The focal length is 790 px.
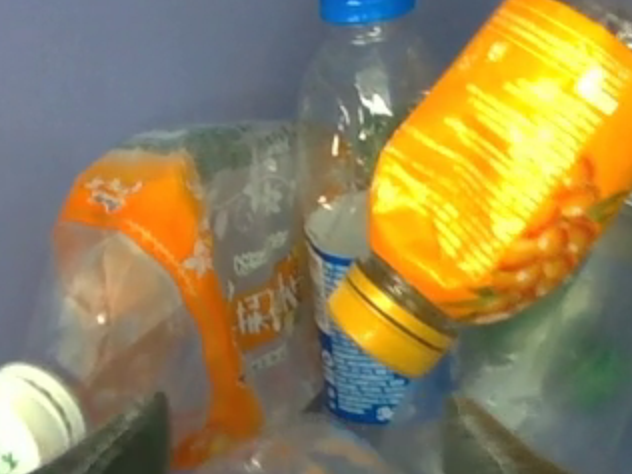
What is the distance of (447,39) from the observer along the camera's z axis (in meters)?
0.246

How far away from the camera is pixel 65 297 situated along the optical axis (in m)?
0.207

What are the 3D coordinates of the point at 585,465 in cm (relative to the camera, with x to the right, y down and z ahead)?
(7.1, 6.0, 20.0)

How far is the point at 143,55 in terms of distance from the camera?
0.239 metres

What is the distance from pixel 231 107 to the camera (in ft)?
0.854

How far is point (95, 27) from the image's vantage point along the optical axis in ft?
0.740

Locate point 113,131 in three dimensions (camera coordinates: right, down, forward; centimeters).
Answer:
(-6.2, -3.2, 24.5)

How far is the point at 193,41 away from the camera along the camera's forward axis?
243mm

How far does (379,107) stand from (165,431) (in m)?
0.130

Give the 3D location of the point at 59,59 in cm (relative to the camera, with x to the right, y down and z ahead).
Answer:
(-7.1, -4.9, 22.4)

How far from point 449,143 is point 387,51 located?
4.9 centimetres

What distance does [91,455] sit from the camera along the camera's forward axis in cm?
10.8

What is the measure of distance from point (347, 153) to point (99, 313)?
3.35 inches

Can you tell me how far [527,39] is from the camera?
20.2 cm

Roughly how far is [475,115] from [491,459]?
4.69 inches

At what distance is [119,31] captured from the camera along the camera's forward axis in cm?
23.0
